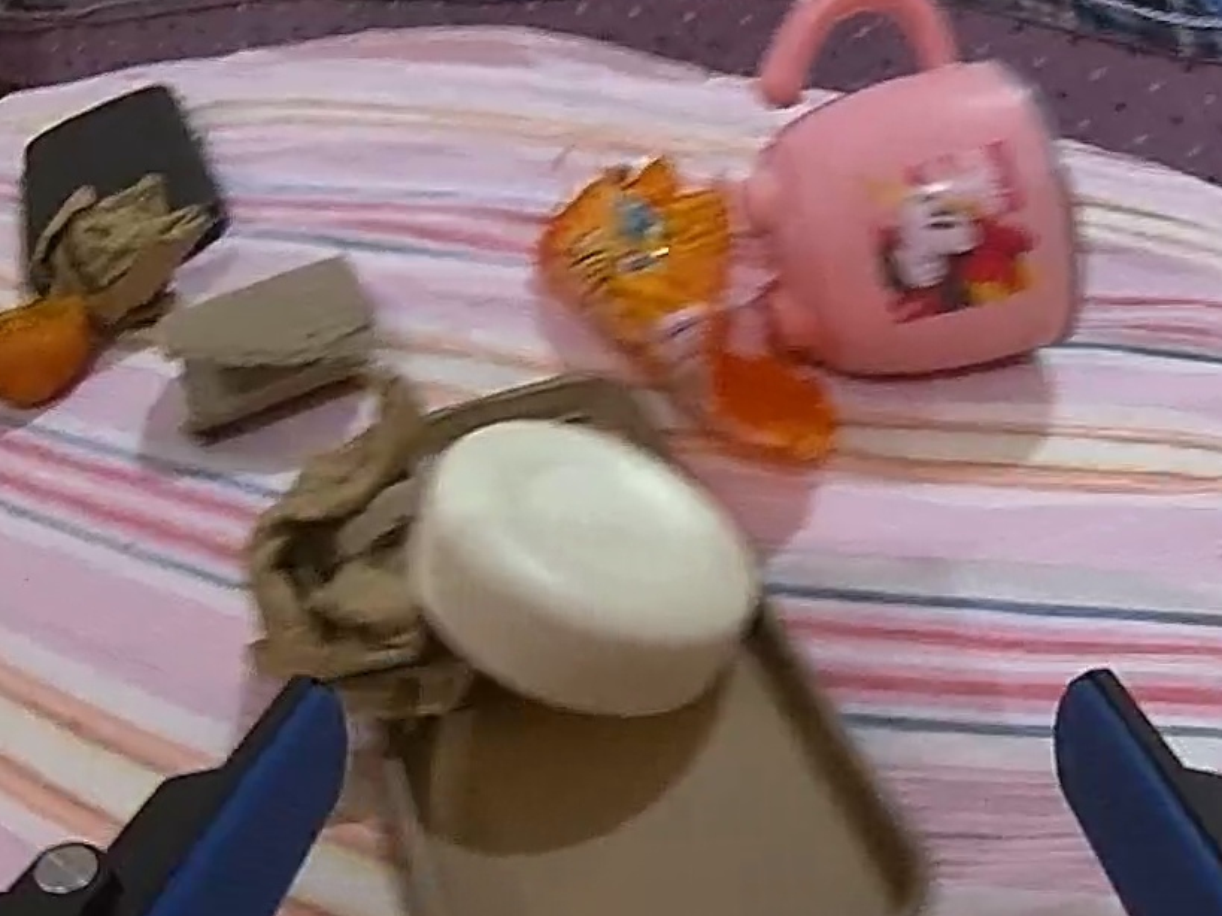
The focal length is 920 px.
(1) How far should the jaws open to grab the white round lid?
Solution: Close to 5.7 centimeters.
(2) Please give distance of the pink mug near (916, 243) from the brown tray near (678, 912).
Solution: Roughly 14.5 centimeters in a straight line.
(3) Which is nearest the camera out of the brown tray and the pink mug?
Solution: The brown tray is the nearer one.
